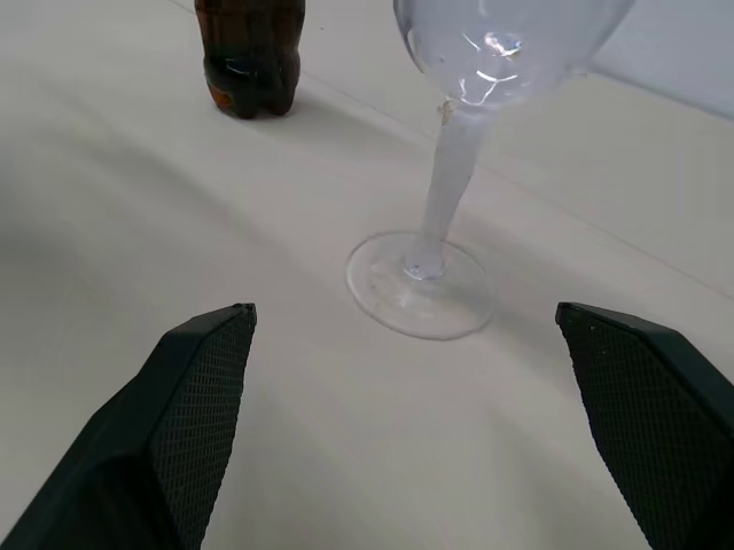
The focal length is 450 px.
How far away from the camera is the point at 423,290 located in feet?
0.731

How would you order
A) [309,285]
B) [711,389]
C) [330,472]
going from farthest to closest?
[309,285] → [330,472] → [711,389]

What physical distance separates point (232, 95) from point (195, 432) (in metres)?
0.281

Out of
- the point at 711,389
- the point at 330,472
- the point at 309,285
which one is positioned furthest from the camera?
the point at 309,285

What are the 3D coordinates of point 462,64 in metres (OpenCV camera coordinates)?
(0.031, -0.064, 0.137)

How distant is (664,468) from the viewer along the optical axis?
6.7 centimetres

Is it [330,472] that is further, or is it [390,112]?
[390,112]

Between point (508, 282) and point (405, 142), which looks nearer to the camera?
point (508, 282)

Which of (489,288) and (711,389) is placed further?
(489,288)

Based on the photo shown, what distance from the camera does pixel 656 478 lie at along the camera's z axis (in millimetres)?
68

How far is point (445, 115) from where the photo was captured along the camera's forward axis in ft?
0.512

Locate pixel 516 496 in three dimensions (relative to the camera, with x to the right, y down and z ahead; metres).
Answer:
(0.044, 0.064, 0.129)

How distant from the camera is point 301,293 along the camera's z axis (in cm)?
21.0

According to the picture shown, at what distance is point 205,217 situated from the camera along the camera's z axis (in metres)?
0.241

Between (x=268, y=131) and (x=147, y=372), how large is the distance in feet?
0.947

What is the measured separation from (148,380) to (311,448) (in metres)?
0.083

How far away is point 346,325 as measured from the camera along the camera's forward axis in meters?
0.199

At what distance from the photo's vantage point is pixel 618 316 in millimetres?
84

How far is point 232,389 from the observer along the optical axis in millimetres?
86

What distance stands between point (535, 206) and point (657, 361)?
0.250 m

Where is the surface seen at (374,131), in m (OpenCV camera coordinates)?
(0.010, -0.113, 0.354)

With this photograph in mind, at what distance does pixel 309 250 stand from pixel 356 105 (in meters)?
0.198

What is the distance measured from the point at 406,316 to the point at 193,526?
0.150 meters
